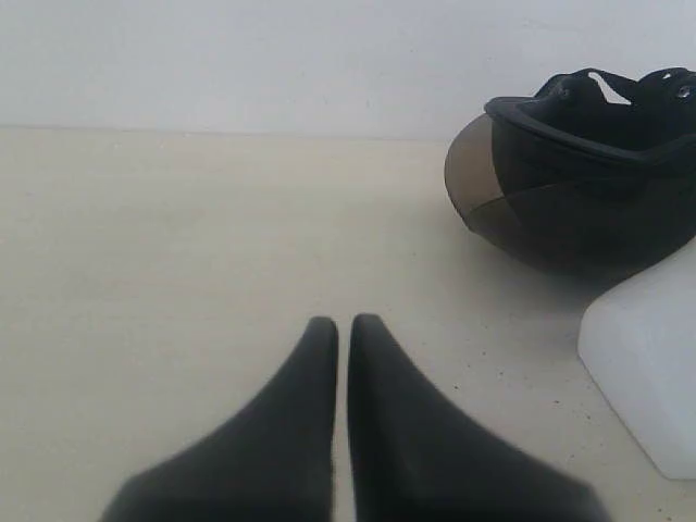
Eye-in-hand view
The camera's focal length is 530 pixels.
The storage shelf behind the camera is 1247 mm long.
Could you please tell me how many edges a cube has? 12
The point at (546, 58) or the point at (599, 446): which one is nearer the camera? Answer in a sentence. It looks like the point at (599, 446) is nearer.
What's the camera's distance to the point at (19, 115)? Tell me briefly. Close to 67.6 centimeters.
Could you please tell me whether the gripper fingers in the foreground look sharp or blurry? Blurry
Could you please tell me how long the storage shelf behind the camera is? 1247 mm
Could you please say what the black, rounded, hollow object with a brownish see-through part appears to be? A helmet with a tinted visor
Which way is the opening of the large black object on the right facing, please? Upward
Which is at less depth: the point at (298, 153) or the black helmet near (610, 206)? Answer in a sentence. The black helmet near (610, 206) sits closer.
